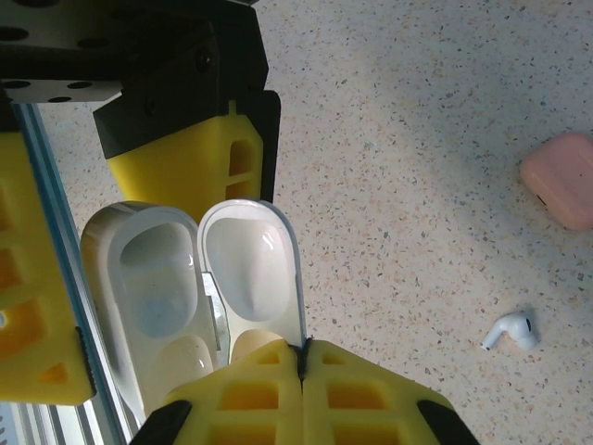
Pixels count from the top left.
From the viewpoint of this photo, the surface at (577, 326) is 22cm away.
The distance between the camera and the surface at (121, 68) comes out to 10cm.
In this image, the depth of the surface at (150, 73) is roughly 10cm.
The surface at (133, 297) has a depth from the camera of 8cm.
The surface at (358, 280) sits 27cm from the camera.
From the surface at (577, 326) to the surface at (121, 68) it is 28cm.
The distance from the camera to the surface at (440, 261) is 25cm.
